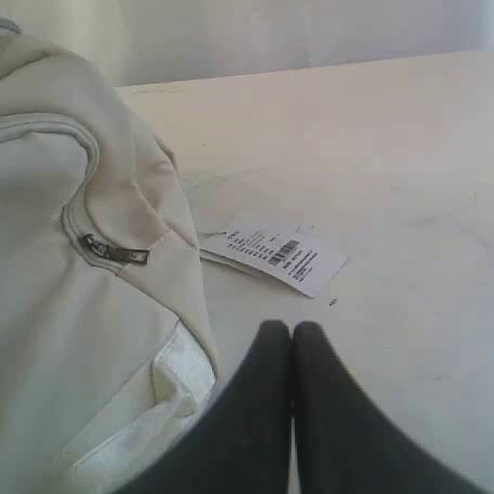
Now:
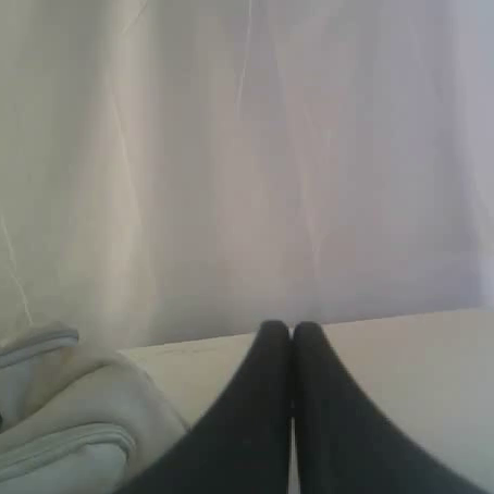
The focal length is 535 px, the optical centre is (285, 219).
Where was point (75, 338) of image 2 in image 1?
[14, 31]
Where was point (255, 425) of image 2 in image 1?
on the gripper
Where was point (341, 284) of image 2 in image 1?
[332, 23]
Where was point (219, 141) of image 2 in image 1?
out of view
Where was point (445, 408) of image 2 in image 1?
[433, 144]
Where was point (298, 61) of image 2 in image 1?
out of view
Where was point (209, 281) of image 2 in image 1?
[183, 15]
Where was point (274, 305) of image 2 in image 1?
[257, 46]
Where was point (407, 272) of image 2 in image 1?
[407, 9]
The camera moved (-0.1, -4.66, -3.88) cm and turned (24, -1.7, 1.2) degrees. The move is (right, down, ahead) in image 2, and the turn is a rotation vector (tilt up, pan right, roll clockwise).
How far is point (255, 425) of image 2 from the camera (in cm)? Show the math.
In image 1: it moves with the camera, so can't triangulate
Depth ≈ 7.7 cm
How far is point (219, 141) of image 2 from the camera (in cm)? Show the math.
In image 1: out of view, so can't triangulate
Depth ≈ 77.8 cm
